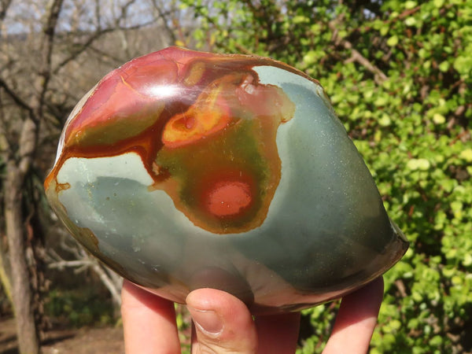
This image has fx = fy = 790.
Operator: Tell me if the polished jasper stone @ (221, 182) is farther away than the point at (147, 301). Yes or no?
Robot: No.
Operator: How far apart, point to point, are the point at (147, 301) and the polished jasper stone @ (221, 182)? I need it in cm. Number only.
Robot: 10.5
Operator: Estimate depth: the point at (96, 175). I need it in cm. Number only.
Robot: 28.5
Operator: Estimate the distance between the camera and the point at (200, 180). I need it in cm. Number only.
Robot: 27.6
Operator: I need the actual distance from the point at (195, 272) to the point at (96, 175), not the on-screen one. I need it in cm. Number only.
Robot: 5.1
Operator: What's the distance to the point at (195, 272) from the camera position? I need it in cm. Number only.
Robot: 29.0
